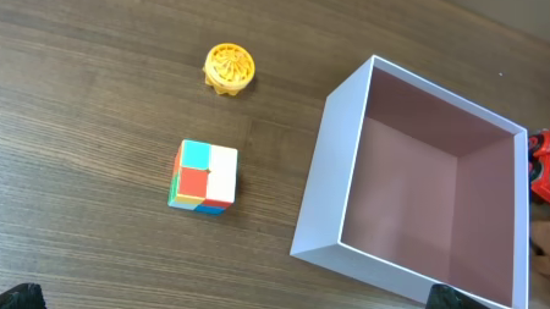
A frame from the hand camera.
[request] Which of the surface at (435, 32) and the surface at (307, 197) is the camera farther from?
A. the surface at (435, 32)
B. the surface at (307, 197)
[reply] A
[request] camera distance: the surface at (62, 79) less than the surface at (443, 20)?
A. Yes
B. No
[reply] A
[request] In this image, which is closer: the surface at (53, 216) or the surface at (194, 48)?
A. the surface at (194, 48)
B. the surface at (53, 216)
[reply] B
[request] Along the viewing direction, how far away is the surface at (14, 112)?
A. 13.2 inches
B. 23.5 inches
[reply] A
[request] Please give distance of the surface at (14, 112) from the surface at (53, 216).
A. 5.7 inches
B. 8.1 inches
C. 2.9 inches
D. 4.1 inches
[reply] D
